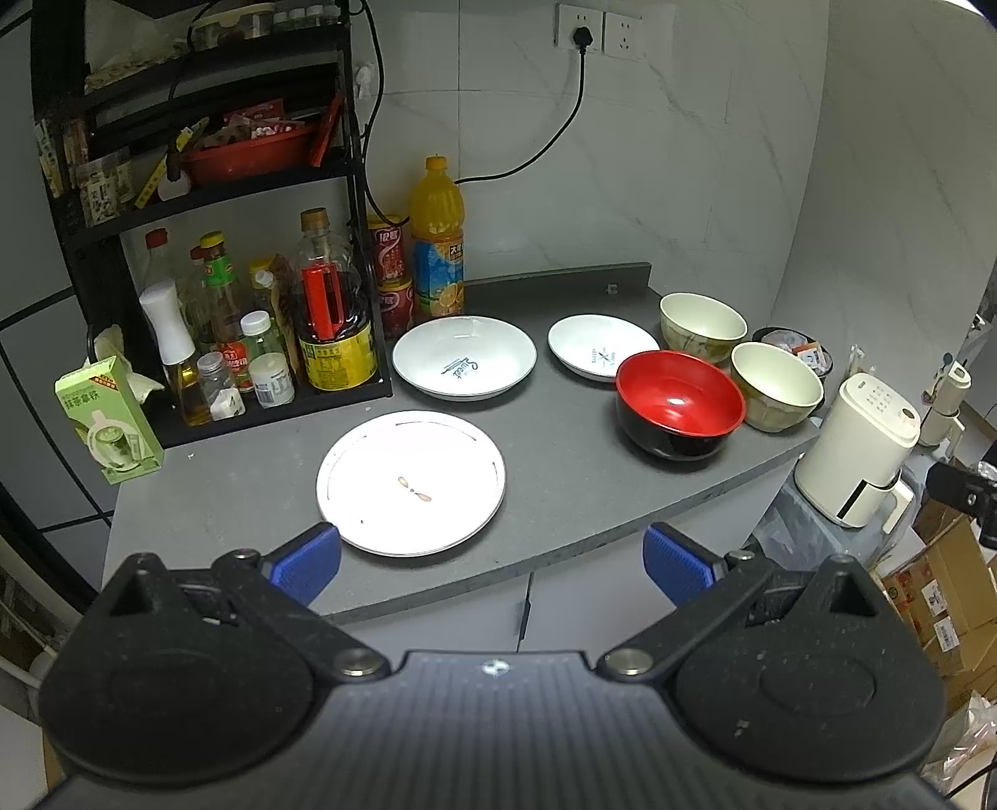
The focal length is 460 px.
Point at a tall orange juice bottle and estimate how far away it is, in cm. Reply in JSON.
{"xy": [438, 242], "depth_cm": 62.7}
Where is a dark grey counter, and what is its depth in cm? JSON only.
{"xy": [560, 499], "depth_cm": 49.1}
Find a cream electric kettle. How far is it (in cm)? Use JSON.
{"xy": [865, 455], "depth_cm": 64.1}
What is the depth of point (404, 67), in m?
0.51
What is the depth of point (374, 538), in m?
0.43
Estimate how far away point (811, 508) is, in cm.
76.8
